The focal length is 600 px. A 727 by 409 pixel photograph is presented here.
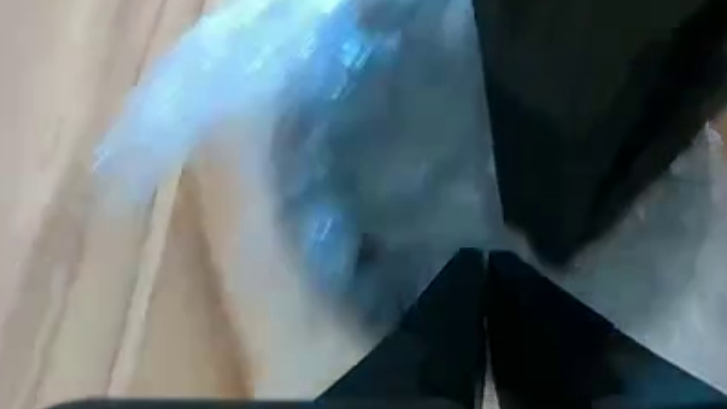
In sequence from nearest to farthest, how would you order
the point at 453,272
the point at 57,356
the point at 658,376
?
the point at 658,376
the point at 453,272
the point at 57,356

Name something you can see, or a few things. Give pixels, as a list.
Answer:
- mug (347, 127)

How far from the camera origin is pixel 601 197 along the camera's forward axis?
109 mm

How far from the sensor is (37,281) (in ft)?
0.599

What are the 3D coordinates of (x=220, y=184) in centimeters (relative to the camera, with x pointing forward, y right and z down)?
(18.7, -4.2, -0.6)

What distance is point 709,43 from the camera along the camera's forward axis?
0.280ft

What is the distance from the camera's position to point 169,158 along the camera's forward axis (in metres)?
0.189

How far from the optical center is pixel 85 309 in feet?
0.598

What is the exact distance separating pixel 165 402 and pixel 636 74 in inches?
3.24

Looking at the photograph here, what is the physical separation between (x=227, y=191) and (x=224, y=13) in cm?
5.9

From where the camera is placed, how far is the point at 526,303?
79mm

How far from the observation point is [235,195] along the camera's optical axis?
18.7 centimetres

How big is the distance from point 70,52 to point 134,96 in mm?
24

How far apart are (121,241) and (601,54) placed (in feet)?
0.492

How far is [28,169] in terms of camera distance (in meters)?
0.188

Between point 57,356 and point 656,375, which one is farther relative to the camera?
point 57,356

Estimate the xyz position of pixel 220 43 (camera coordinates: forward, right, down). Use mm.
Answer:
(195, -45, -52)
